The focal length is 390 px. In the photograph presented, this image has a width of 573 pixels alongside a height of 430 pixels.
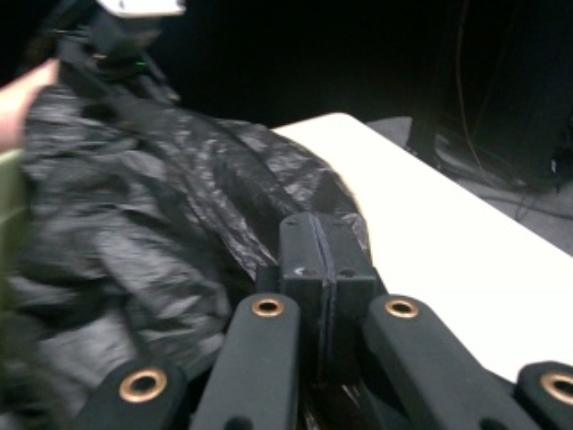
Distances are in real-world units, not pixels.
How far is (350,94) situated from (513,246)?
1121 mm

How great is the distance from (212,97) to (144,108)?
1.056 meters

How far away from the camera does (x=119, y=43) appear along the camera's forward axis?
0.885 ft

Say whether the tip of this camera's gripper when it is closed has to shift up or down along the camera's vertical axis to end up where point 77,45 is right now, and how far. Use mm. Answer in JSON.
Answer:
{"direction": "up", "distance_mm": 126}

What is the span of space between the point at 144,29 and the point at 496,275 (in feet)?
1.282

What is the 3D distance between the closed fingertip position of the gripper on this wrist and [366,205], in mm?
390

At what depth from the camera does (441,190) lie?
51.1 cm

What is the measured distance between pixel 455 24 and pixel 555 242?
2.761 feet

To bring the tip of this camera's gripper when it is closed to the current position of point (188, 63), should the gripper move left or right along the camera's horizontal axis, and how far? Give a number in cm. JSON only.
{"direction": "left", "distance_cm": 29.2}

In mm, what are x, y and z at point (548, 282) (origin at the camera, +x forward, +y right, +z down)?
(393, 260, 67)

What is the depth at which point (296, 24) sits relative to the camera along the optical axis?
1.210 metres

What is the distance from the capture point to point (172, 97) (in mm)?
315

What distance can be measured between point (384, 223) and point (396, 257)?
0.182 ft

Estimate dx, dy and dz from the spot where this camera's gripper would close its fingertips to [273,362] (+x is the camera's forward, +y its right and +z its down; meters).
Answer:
(-0.054, -0.007, 0.016)

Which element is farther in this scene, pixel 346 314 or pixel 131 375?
pixel 346 314

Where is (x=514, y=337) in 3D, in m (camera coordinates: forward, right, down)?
(0.345, 0.199, 0.107)

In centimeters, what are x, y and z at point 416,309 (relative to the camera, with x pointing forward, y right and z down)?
(7.3, 2.4, 1.7)

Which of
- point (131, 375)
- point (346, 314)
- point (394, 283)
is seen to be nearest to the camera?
point (131, 375)

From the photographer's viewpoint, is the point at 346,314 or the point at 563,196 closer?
the point at 346,314

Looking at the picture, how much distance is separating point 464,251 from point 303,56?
103.2 cm

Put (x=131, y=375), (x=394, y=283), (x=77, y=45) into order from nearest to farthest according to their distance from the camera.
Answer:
(x=131, y=375) → (x=77, y=45) → (x=394, y=283)

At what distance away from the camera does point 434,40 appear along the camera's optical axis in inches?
55.31

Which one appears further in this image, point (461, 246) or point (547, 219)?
point (547, 219)

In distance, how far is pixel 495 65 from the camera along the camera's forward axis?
1.398 m

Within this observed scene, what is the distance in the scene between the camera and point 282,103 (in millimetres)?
1345

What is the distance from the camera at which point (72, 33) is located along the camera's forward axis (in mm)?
263

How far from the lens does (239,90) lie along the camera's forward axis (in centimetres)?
125.1
